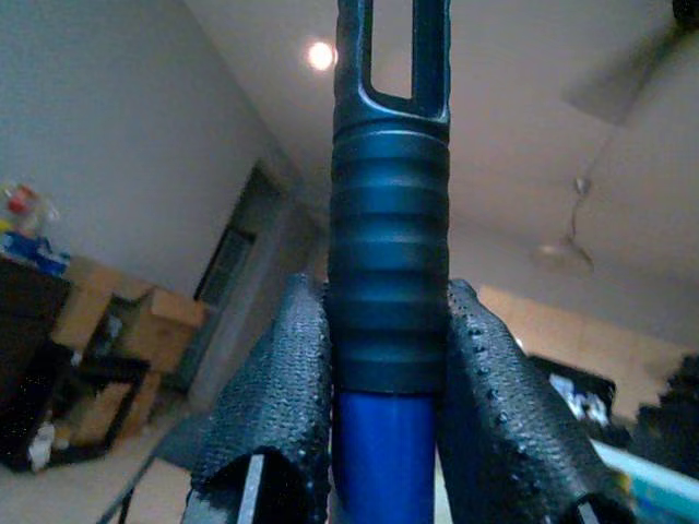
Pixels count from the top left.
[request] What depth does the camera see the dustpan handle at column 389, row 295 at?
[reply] 7.8 centimeters
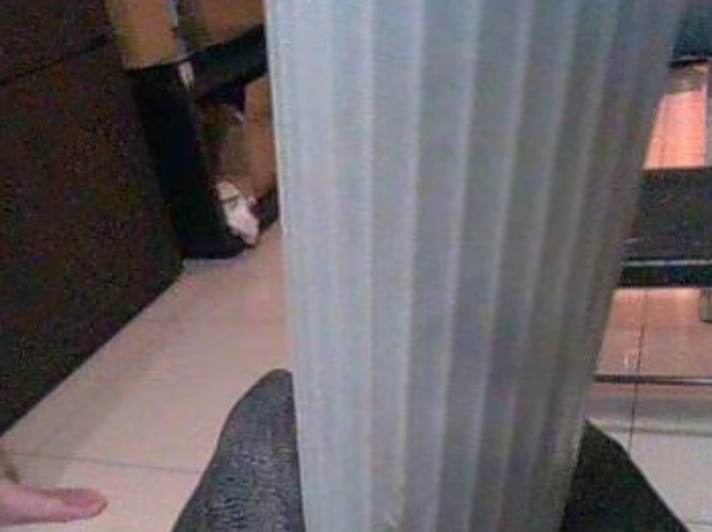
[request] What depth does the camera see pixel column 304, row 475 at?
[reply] 6.5 centimeters
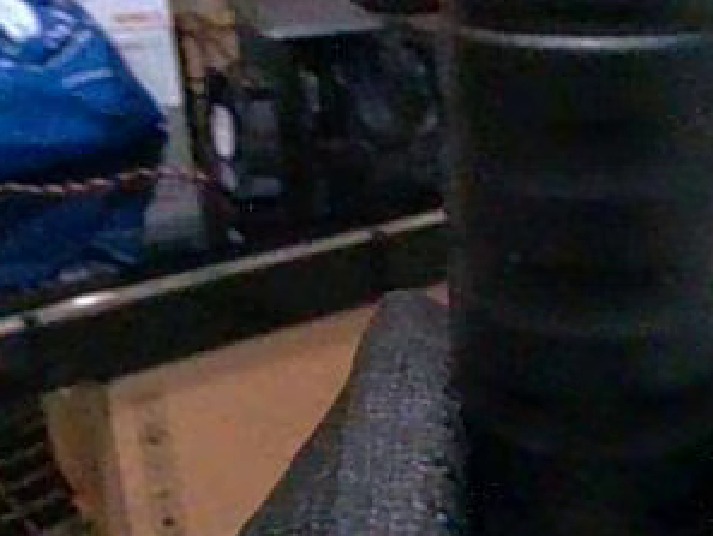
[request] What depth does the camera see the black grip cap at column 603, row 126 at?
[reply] 6.2 centimeters
